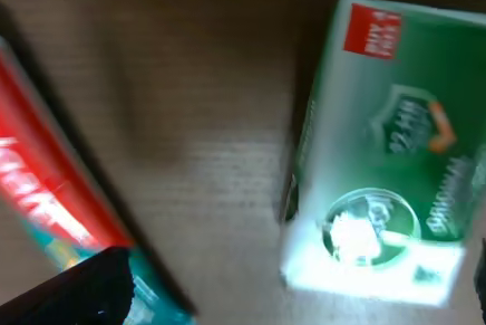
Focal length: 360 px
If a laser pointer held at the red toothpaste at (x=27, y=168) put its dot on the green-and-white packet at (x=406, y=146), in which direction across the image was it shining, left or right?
Right
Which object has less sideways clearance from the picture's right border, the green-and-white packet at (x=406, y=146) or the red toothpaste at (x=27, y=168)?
The green-and-white packet
